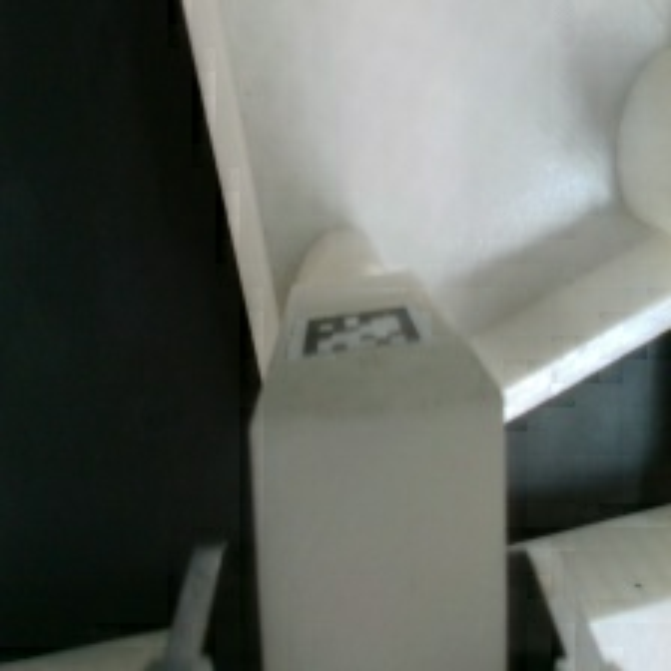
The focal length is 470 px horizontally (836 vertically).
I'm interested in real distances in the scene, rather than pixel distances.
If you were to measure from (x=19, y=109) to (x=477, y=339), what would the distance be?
14.4 centimetres

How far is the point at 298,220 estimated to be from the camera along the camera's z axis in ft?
0.48

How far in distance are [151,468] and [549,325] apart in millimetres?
133

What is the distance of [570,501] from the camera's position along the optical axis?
185 mm

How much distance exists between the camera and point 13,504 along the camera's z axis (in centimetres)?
15.1

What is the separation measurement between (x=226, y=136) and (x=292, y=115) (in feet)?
0.09

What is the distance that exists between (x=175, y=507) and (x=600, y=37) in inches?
6.43

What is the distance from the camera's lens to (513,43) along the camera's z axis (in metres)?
0.15

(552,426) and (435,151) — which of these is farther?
(552,426)

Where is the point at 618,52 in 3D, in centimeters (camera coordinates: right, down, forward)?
(9.0, -5.0, 15.3)

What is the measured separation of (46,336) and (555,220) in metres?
0.16

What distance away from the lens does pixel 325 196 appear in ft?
0.48

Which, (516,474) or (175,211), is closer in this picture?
(175,211)

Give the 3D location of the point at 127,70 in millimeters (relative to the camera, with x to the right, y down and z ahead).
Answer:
(-60, -41, 133)

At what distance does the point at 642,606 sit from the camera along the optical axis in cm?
16.4

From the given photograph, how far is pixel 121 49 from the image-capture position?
0.13 metres

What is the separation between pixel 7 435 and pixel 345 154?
0.379 ft

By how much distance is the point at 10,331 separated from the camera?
0.462ft

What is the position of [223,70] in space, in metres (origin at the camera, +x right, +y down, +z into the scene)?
(-0.033, -0.041, 0.133)

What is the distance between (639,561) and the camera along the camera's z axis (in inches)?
6.92

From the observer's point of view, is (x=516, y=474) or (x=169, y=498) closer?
(x=169, y=498)
